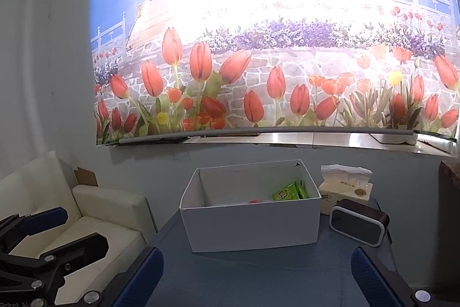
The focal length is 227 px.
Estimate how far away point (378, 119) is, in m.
0.627
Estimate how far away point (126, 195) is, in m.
1.004
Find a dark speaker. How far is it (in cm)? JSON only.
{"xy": [360, 221], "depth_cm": 45.3}
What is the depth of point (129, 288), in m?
0.074
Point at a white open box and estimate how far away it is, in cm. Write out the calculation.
Position in the image: (252, 226)
Endpoints: (180, 213), (321, 200)
Span in the image = sqrt((321 - 180)^2 + (213 - 200)^2) = 142 px
Physical span ≈ 28.5 cm
Distance from the camera = focal length * physical span / span in the image = 227 * 28.5 / 142 = 45.6 cm
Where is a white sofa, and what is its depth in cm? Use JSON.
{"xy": [86, 223], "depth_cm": 103.7}
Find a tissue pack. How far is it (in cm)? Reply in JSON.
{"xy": [346, 186], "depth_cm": 54.4}
